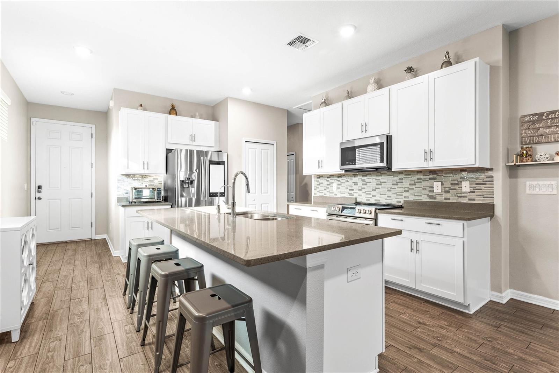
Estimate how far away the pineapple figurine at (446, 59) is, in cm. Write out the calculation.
Edge pixels: (447, 50), (442, 69)
Physical size: about 20.1 cm
Size in pixels = sqrt((447 - 442)^2 + (69 - 50)^2) = 20 px
Focal length: about 280 px
Distance from the camera = focal length * physical size / size in pixels = 280 * 20.1 / 20 = 281.4 cm
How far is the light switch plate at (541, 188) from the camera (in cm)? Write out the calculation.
Edge pixels: (525, 187), (557, 187)
Physical size: about 29.5 cm
Size in pixels = 557 - 525 = 32 px
Distance from the camera = focal length * physical size / size in pixels = 280 * 29.5 / 32 = 258.1 cm
